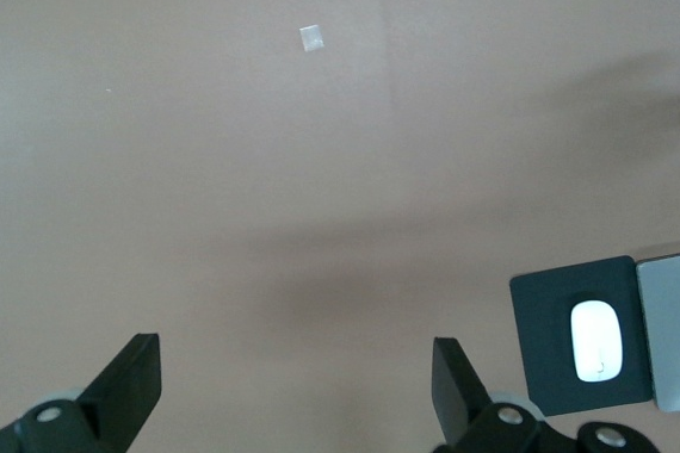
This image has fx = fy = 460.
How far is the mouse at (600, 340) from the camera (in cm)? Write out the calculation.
Physical span ≈ 5.9 cm
Opposite edges: (573, 343), (621, 338)
Span in pixels = sqrt((621 - 573)^2 + (343 - 338)^2) = 48 px
Depth = focal length * physical span / span in pixels = 460 * 5.9 / 48 = 56.5 cm
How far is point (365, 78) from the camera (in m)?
0.59
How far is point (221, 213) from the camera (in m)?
0.62
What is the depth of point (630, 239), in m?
0.59
